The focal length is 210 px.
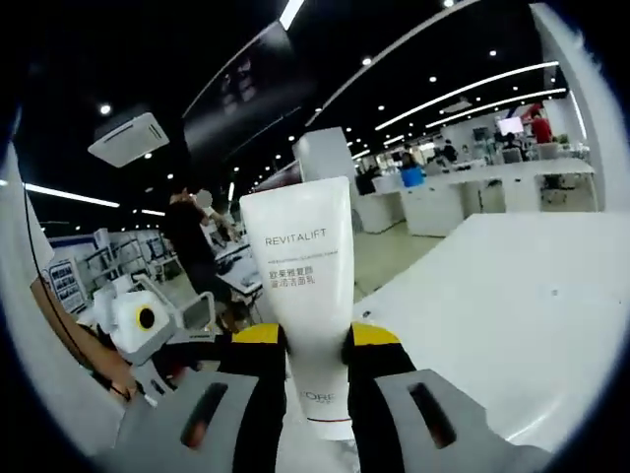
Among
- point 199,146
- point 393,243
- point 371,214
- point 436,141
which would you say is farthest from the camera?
point 436,141

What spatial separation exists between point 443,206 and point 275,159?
4186 millimetres

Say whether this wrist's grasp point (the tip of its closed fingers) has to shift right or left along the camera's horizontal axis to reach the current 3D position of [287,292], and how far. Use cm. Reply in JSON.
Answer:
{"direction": "left", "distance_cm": 2.5}

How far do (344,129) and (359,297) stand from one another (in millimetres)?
4483

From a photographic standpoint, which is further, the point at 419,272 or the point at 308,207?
the point at 419,272

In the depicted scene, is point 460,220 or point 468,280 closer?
point 468,280

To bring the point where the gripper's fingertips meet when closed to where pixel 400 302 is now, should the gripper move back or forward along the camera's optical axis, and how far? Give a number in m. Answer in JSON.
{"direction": "forward", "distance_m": 0.354}

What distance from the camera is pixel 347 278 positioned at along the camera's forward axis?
0.101 m

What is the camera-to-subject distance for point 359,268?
2.623 meters

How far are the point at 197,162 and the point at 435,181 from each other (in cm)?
287.5

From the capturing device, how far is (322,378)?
0.106m

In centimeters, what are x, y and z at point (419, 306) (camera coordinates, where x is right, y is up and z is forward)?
(24.5, -17.7, 43.0)

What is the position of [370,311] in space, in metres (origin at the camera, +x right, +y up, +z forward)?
(0.136, -0.200, 0.488)

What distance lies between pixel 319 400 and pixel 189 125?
953 mm

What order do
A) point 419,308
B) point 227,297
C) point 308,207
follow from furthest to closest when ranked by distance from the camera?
point 227,297 > point 419,308 > point 308,207

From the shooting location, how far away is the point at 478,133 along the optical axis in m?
3.559

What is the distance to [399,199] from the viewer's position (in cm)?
374.0

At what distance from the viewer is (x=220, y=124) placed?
23.24 inches

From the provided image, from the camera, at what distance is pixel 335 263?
0.097 m

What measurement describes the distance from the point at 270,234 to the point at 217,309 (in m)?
1.577

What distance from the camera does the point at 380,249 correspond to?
2.954 m

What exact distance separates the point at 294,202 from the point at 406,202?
3.068 m

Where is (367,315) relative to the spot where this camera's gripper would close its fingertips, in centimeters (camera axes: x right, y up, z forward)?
(11.4, -15.1, 34.9)

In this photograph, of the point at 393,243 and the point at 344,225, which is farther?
the point at 393,243

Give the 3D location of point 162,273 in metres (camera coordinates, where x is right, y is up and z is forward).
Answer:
(-4.222, -1.121, 4.492)

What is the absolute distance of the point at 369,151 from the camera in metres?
5.032

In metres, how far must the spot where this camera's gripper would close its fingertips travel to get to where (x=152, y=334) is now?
0.190
